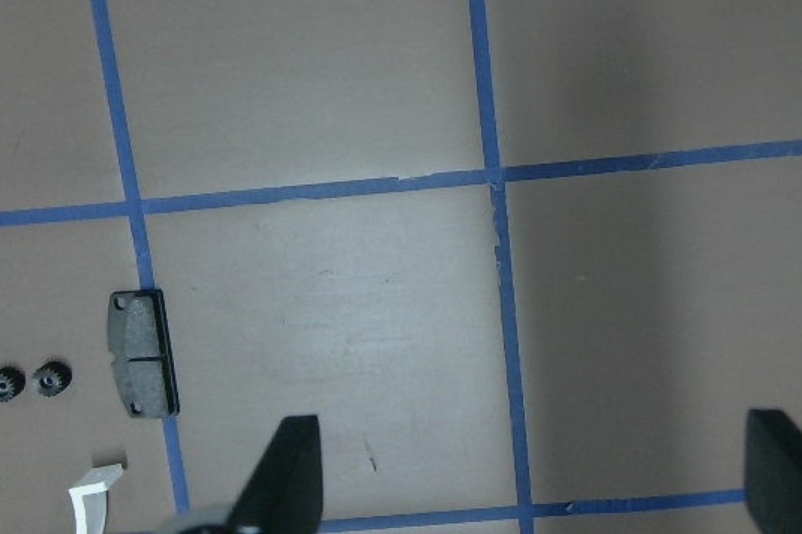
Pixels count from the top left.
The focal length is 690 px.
[request] how far to the gears from the fingertips
No need to be exact.
[reply] 0.45 meters
[request] Compute the distance along the gripper's forward axis from the finger tips to the block. No need to be exact.
[reply] 0.29 meters
[request] How far to the side of the end effector does the block lie? No need to be exact.
[reply] 0.23 meters left
